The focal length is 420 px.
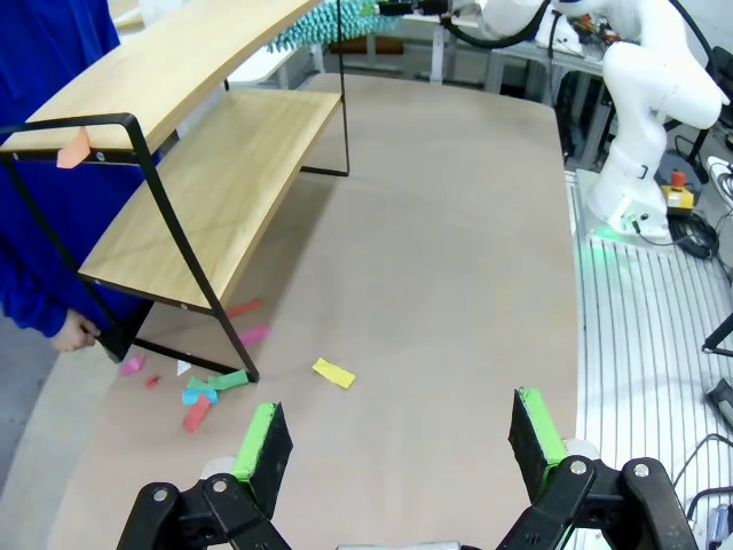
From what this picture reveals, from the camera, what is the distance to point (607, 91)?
166.6 centimetres

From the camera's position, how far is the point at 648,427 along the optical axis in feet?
1.850

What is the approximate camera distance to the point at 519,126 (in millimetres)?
827

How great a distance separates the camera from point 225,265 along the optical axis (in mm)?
393

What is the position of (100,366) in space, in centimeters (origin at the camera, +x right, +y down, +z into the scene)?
(-109.2, 33.7, 141.5)

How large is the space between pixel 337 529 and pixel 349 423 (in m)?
0.124

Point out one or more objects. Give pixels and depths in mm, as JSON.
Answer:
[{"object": "shelf", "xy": [217, 172], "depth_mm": 482}]

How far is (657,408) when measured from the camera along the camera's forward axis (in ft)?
1.912

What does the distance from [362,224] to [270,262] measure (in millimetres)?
154

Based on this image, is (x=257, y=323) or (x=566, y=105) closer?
(x=257, y=323)

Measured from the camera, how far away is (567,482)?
0.275 feet

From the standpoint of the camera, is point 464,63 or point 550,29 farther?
point 464,63

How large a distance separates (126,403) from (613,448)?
72.2 cm

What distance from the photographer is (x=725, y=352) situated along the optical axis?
536mm

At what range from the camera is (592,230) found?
0.824m

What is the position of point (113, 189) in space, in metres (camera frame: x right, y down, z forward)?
(-0.439, -0.159, 0.608)

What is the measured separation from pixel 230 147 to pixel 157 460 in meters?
0.409

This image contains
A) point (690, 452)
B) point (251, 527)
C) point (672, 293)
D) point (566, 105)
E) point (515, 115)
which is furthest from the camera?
point (566, 105)
